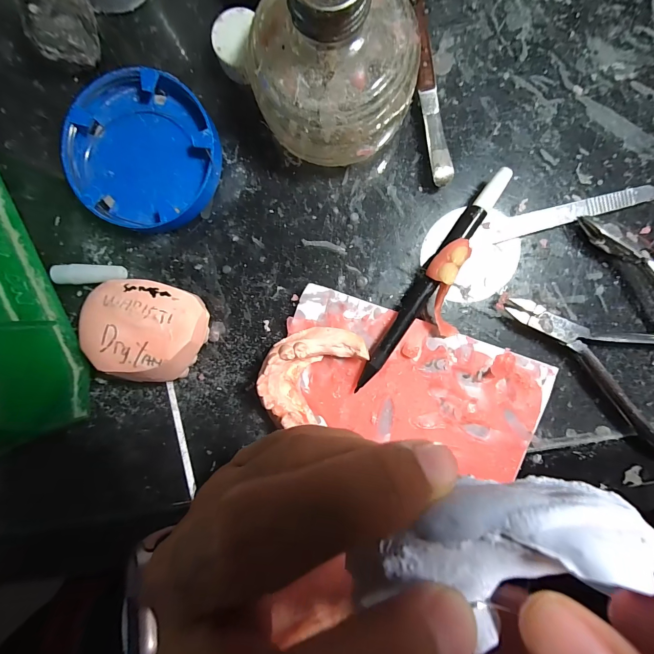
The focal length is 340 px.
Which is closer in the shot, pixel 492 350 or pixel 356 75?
pixel 356 75

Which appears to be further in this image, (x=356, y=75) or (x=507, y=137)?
(x=507, y=137)

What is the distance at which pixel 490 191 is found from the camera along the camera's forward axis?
0.172m

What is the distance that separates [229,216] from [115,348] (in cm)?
9.0

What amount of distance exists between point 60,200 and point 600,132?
0.298 m

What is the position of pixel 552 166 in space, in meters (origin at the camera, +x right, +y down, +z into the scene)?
(0.120, -0.086, 0.181)

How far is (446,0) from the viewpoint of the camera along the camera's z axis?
17.8 centimetres

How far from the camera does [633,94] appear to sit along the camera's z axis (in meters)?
0.177

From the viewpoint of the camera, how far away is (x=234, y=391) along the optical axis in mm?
197

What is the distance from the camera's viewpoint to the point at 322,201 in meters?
0.188

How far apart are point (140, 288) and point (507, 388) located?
198 millimetres

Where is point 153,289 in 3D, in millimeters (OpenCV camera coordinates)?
(-86, -19, 169)

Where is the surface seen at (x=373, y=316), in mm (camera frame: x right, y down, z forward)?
(25, -5, 186)

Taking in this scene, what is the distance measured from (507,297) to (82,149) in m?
0.244

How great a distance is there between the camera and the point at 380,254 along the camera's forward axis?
18.8cm

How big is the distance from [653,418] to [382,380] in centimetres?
14.6

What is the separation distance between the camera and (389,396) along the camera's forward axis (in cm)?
18.6

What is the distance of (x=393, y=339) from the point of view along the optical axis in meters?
0.179

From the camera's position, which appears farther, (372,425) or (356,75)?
(372,425)

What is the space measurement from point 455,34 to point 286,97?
0.354 feet

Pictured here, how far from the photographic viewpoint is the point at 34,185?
195 mm
